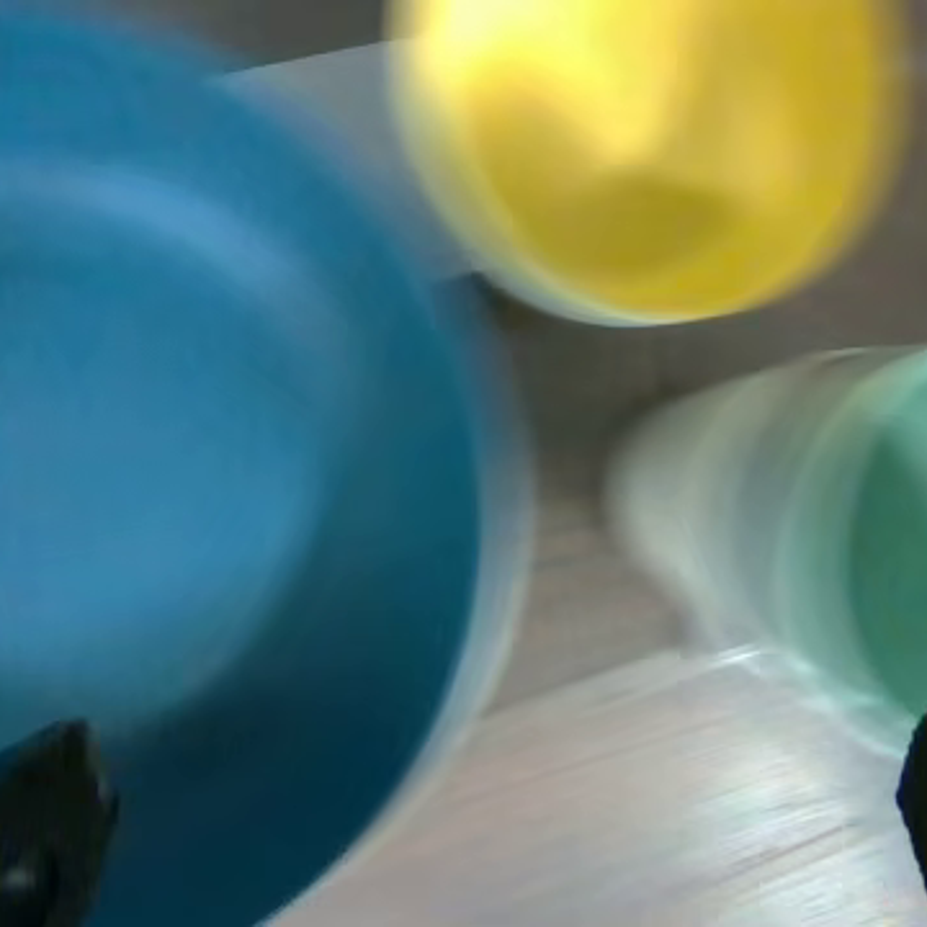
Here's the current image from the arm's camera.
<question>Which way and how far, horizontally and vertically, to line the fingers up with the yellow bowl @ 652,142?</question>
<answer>right by 4.1 cm and up by 5.0 cm</answer>
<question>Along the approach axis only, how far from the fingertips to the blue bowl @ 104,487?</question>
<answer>~11.8 cm</answer>
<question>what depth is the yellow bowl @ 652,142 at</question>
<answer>~24.4 cm</answer>
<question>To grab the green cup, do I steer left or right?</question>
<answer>right</answer>
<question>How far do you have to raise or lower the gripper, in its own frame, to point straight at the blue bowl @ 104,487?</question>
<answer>down by 2.7 cm</answer>
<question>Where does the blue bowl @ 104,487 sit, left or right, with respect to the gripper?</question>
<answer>left</answer>
